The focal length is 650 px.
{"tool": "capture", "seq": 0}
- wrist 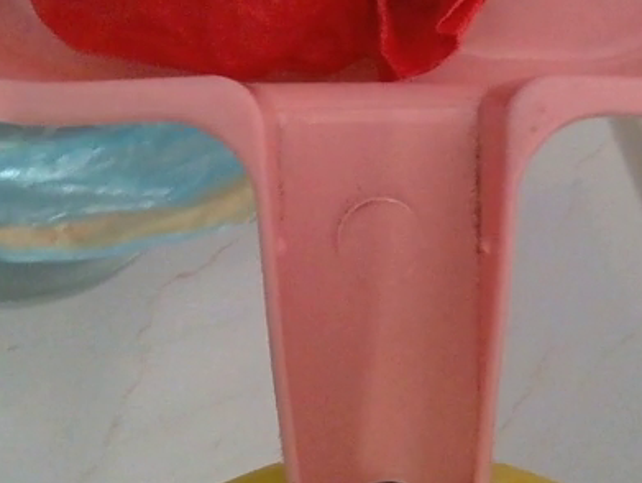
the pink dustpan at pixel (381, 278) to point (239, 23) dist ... 4.0 centimeters
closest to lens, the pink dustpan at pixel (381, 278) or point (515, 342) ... The pink dustpan at pixel (381, 278)
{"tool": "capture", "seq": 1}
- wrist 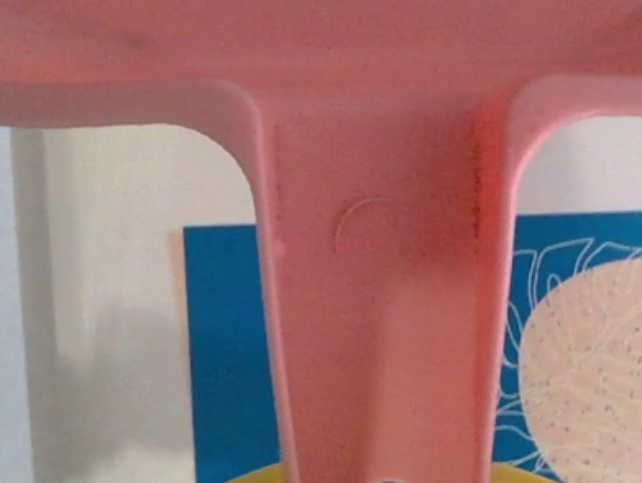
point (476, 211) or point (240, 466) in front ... Point (476, 211)
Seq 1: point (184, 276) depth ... 64.2 centimeters
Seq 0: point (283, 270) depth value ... 6.7 centimeters
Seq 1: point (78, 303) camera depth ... 66.0 centimeters
